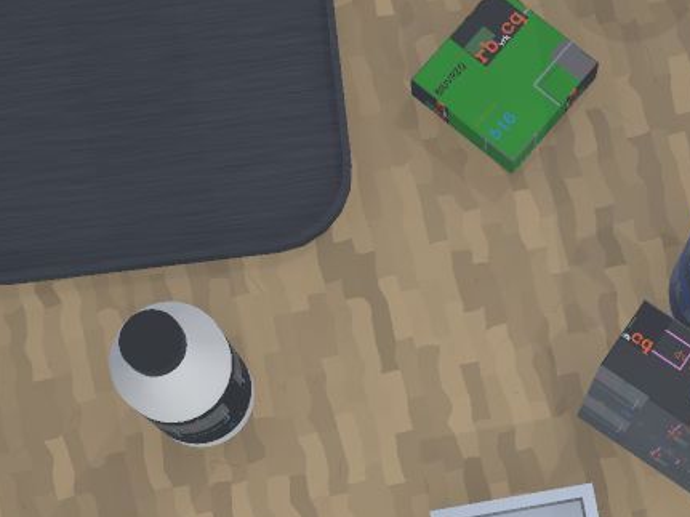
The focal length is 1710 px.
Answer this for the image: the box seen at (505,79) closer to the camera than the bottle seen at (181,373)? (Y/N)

N

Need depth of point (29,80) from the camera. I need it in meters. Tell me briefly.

About 1.012 metres.

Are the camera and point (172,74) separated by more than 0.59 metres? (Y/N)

Y

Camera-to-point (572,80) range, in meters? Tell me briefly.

It's 0.966 metres away.

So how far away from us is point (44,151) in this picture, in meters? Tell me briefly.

Maybe 1.002 metres.

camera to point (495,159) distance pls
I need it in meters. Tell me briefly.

Point (495,159) sits about 0.980 metres away.

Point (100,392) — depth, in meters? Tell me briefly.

That's 0.969 metres.

